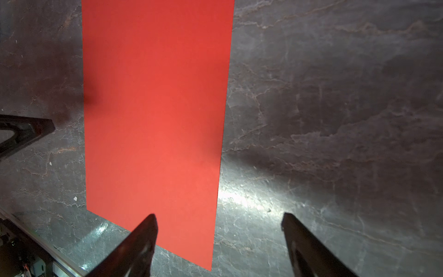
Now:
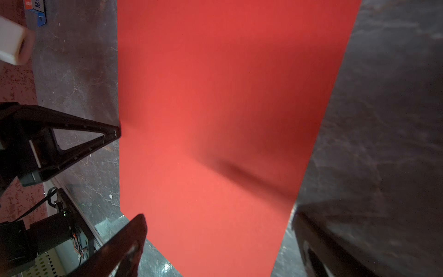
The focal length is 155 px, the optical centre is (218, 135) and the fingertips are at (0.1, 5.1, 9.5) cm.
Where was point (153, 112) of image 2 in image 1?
[118, 101]
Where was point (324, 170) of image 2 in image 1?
[234, 108]
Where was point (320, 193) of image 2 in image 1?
[234, 124]
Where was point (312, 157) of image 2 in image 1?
[226, 102]
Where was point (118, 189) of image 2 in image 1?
[83, 187]
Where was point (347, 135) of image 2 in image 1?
[240, 84]
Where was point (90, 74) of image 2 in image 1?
[52, 82]
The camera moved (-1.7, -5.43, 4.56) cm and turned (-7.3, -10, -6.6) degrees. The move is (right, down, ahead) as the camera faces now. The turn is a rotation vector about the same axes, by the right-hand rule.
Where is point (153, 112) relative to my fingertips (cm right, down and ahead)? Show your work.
In image 1: (118, 101)
Lens distortion: small
Corrected for the turn = (118, 101) rotated by (7.3, 10, 6.6) degrees = (155, 74)
Parallax in y = 74 - 112 = -38 px
Pixels from centre = 74 - 135 = -61 px
Depth = (focal length * move down - pixels from centre * move ahead) / parallax = (155 * (-5.43) - (-61) * 4.56) / (-38) = (-841.65 - (-278.16)) / (-38) = -563.49 / (-38) = 14.8 cm
Right of the camera ≈ -6.2 cm
Down from the camera ≈ -2.0 cm
Offset = (right, down, depth) - fingertips = (-6.2, -2.0, 14.8) - (0.1, 5.1, 9.5) = (-6.3, -7.1, 5.3) cm
Would closing now pinch that exact spot? no
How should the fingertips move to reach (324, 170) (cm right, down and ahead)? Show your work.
In image 1: (234, 108)
Lens distortion: small, but non-square pixels can throw off triangulation
Estimated depth ≈ 8.5 cm
Right of the camera = (x - centre x) * depth / focal length = (324 - 218) * 8.5 / 155 = 5.8 cm
Down from the camera = (y - centre y) * depth / focal length = (170 - 135) * 8.5 / 155 = 1.9 cm
Offset = (right, down, depth) - fingertips = (5.8, 1.9, 8.5) - (0.1, 5.1, 9.5) = (5.7, -3.2, -1.0) cm
Would closing now pinch that exact spot? no
